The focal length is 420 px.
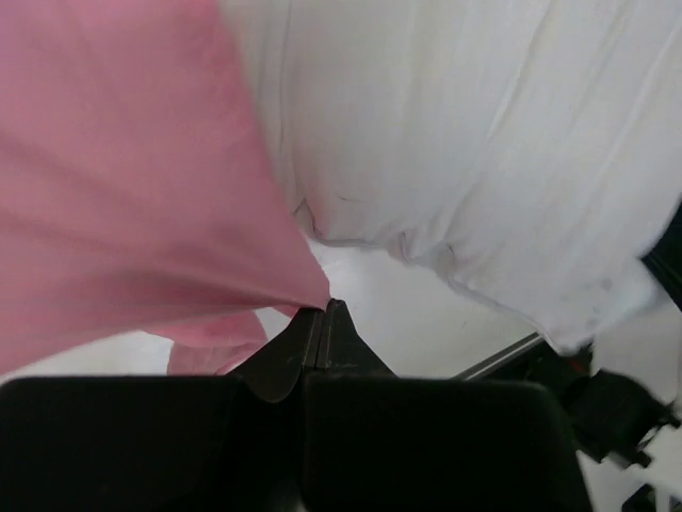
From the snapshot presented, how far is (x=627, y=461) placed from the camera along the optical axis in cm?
38.4

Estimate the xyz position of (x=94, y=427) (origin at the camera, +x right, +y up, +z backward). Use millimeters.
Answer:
(-18, -13, -31)

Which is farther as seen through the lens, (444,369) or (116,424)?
(444,369)

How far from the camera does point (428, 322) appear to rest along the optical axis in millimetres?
440

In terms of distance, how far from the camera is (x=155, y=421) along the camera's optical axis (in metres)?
0.03

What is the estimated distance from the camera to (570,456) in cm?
3.0

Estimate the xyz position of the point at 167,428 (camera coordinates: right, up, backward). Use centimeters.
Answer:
(-1.3, -1.3, -3.1)

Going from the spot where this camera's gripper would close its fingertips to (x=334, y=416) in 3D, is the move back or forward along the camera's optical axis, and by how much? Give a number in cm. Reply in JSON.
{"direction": "back", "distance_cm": 11.8}

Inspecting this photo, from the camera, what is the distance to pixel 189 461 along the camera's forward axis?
0.03 meters

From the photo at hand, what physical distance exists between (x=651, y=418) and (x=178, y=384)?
1.629 feet

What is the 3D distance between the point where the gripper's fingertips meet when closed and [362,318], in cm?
26.0

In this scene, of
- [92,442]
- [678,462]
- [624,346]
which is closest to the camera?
[92,442]

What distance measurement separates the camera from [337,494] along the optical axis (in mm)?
28

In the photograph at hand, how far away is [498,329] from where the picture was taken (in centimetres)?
48.5

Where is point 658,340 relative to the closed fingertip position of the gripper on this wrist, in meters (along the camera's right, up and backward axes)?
(0.487, -0.106, -0.471)

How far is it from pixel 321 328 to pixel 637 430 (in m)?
0.43

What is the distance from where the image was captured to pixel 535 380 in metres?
0.50

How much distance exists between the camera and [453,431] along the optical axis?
3.1cm

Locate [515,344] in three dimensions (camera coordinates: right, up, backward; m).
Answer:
(0.213, -0.102, -0.504)

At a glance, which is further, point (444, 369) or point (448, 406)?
point (444, 369)

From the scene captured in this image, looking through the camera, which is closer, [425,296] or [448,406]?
[448,406]

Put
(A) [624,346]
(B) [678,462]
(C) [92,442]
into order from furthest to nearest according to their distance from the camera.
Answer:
(A) [624,346] > (B) [678,462] > (C) [92,442]

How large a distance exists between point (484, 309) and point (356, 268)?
0.576 ft

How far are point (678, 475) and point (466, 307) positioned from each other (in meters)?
0.23

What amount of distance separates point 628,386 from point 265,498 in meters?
0.48

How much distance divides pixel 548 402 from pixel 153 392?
31 millimetres
